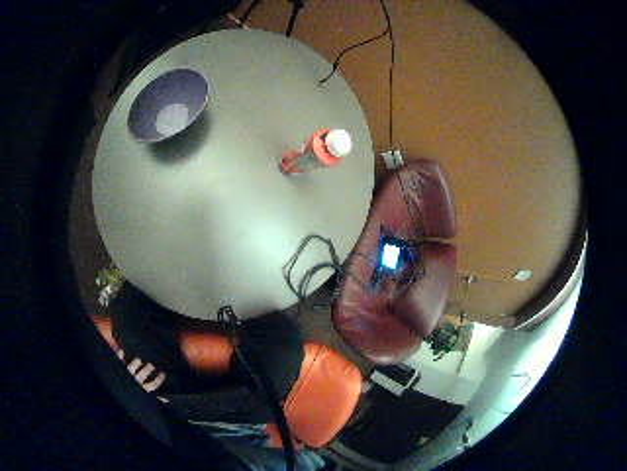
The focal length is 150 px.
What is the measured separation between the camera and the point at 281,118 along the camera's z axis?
327mm

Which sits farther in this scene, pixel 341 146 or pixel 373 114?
pixel 373 114

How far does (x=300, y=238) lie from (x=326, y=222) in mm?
93

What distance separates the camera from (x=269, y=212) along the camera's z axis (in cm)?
33.7

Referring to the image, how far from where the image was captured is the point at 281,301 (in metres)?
0.363

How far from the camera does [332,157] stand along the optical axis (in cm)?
23.2

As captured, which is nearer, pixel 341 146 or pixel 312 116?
pixel 341 146

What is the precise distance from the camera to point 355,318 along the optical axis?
0.454 meters

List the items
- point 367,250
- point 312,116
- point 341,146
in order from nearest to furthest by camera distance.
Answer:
1. point 341,146
2. point 312,116
3. point 367,250

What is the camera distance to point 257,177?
1.028 feet

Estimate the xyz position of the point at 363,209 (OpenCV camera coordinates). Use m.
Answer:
(0.165, -0.065, 0.524)

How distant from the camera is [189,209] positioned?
0.234 meters

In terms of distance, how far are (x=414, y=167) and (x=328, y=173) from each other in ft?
1.629

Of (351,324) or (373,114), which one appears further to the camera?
(373,114)

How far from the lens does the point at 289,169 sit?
31.5 cm

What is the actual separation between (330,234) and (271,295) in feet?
0.782

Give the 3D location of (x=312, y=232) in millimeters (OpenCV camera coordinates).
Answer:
(-16, 16, 409)

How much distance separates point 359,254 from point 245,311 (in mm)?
409

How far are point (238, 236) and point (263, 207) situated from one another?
88 mm

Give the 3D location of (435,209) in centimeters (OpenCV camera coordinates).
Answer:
(62.9, -9.6, 65.4)

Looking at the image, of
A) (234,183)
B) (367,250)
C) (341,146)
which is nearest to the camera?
(341,146)

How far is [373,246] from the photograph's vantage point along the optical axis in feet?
1.820

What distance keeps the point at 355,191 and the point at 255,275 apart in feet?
1.327
